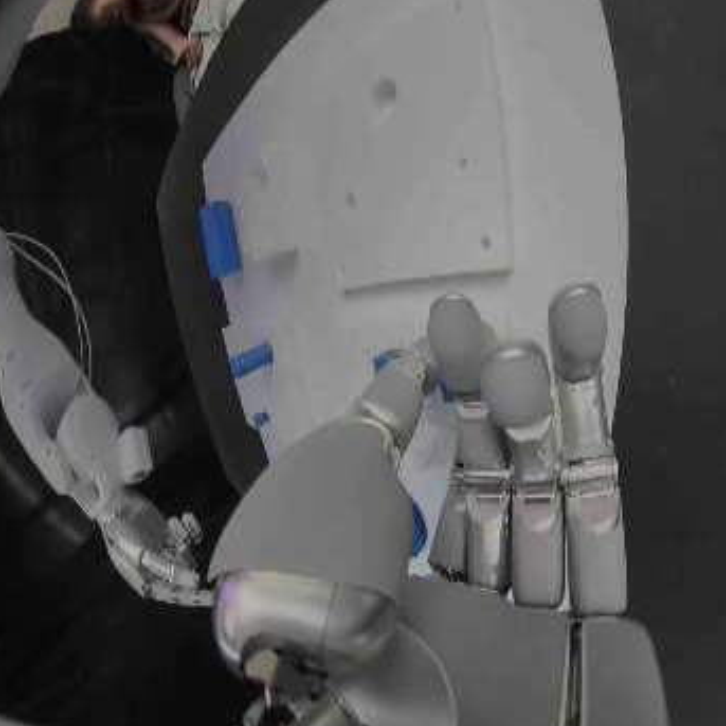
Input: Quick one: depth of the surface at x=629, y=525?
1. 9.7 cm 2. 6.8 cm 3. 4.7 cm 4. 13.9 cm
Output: 1
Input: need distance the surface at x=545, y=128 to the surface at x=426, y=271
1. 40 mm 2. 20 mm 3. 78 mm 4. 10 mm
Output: 3
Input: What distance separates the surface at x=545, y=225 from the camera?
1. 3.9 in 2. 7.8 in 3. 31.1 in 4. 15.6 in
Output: 1
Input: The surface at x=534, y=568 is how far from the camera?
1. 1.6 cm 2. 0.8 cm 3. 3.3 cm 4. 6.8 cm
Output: 4
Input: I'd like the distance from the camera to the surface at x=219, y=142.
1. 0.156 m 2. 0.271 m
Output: 2
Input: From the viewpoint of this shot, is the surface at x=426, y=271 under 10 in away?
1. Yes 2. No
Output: 1
